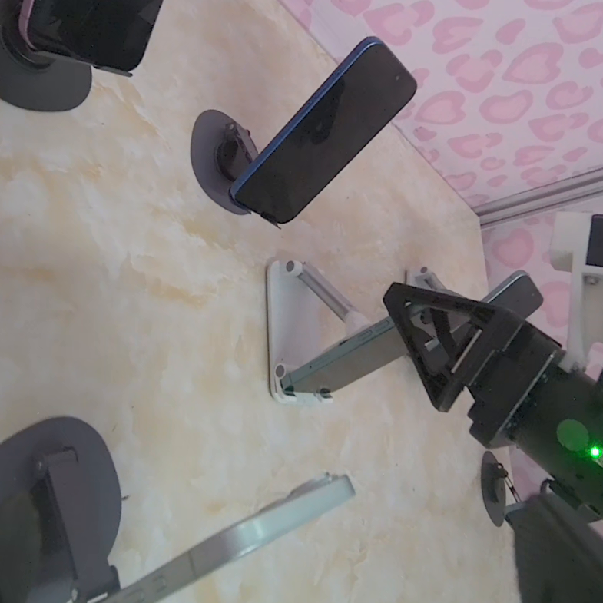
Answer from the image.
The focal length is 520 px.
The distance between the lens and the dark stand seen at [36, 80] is 12.5 inches.
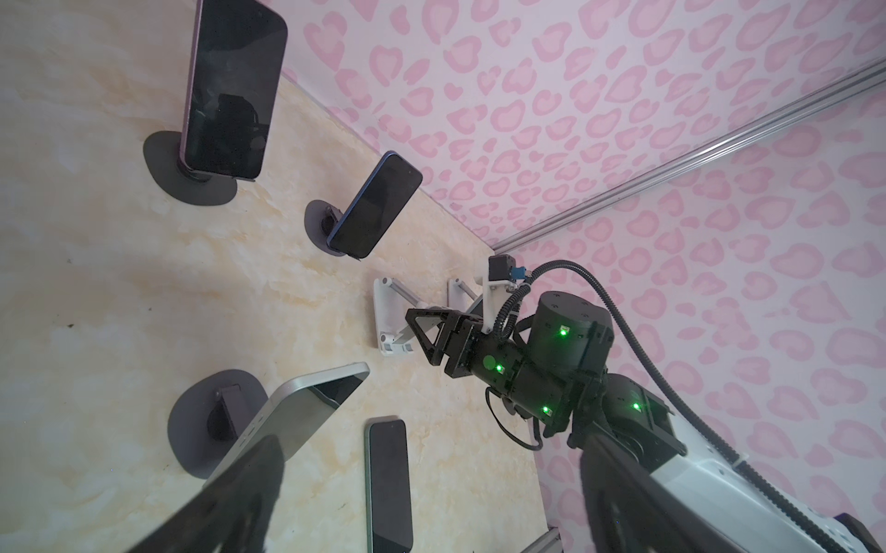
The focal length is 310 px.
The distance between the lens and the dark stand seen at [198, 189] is 13.3 inches.
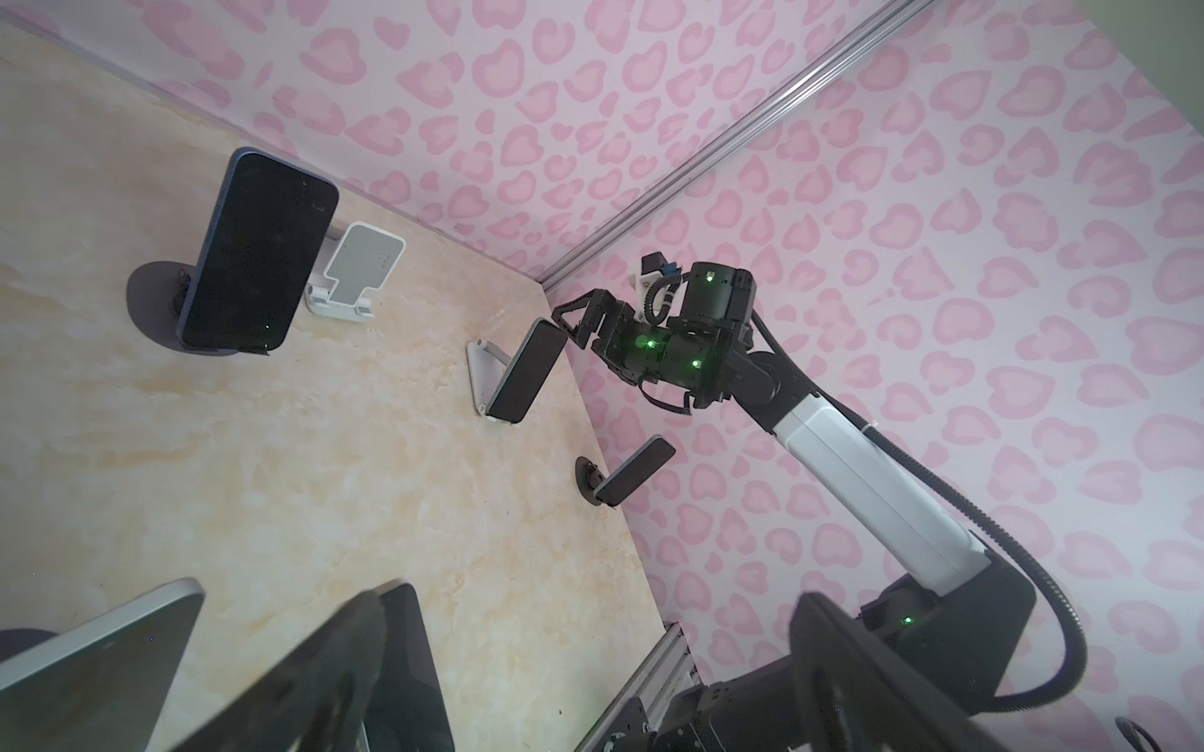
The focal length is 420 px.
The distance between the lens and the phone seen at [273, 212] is 12.0 inches.
